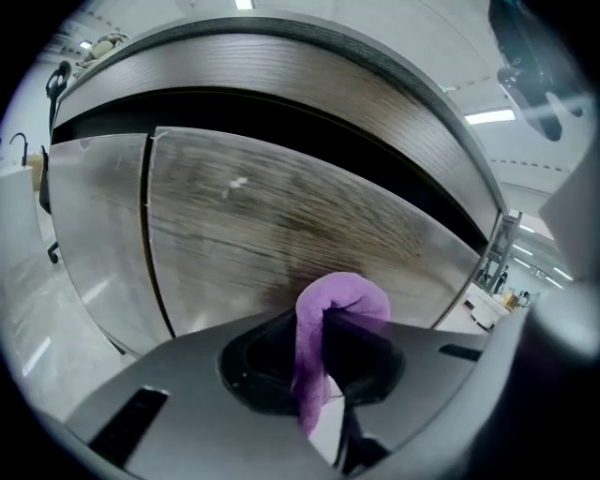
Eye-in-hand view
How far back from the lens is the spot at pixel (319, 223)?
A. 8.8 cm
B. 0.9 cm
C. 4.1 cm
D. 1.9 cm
A

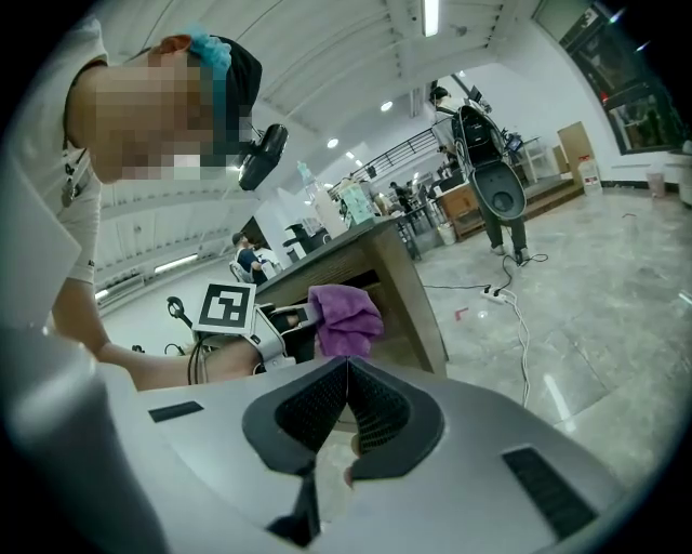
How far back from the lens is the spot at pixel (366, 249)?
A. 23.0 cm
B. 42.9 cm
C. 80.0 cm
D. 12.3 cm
A

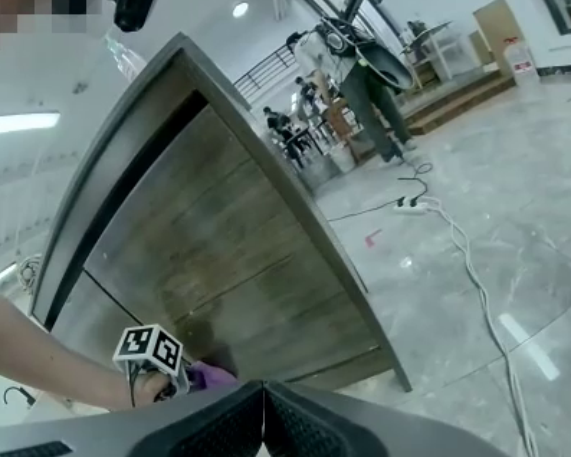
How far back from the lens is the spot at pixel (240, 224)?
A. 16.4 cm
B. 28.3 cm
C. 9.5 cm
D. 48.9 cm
B

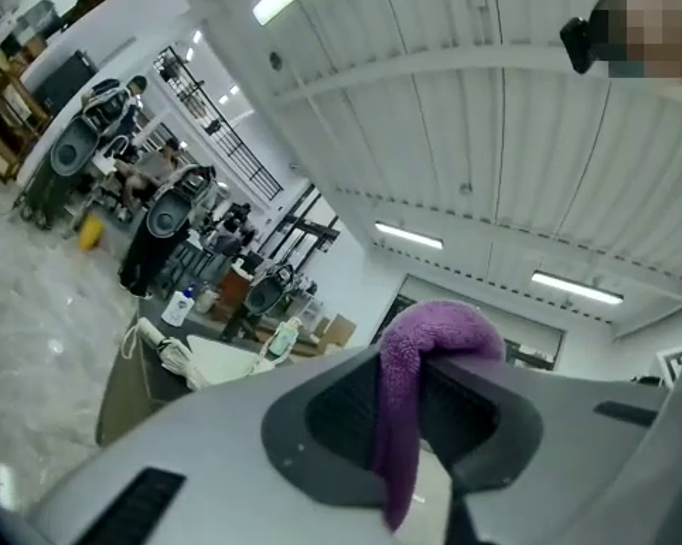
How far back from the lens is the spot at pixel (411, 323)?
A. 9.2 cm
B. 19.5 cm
A

